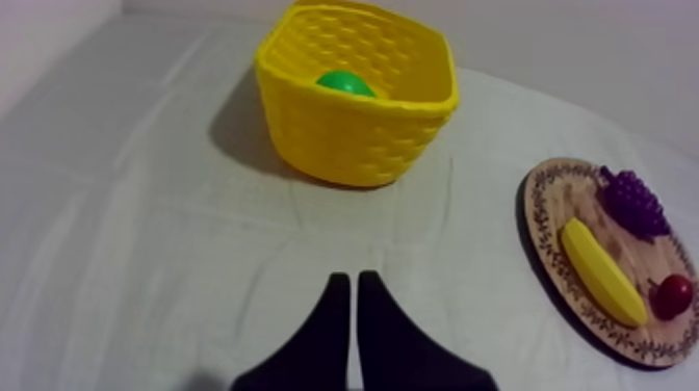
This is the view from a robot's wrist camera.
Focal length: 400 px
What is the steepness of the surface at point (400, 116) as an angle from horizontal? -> 84°.
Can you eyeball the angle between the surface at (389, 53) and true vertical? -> 5°.
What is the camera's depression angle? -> 44°.
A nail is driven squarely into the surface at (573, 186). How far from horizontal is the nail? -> 81°.
